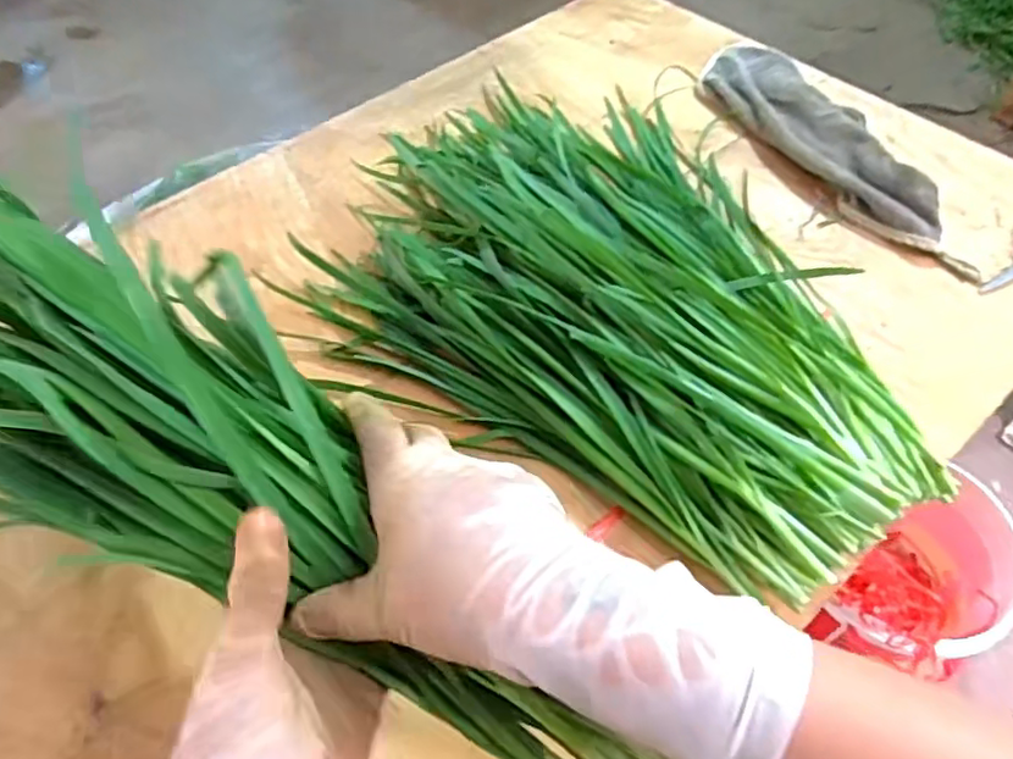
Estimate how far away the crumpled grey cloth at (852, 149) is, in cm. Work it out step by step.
Edge pixels: (717, 52), (981, 281)
Real span ≈ 31.6 cm
Span in the image = √((981 − 717)² + (281 − 52)²) = 349 px
Focal length ≈ 710 px
Depth = focal length × real span ÷ span in the image = 710 × 31.6 ÷ 349 = 64.3 cm
